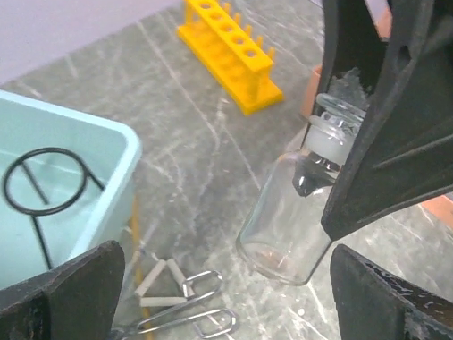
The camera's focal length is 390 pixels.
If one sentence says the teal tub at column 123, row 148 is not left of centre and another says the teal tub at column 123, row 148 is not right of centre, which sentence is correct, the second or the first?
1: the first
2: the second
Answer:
2
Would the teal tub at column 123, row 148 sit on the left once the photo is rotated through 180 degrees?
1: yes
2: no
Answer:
2
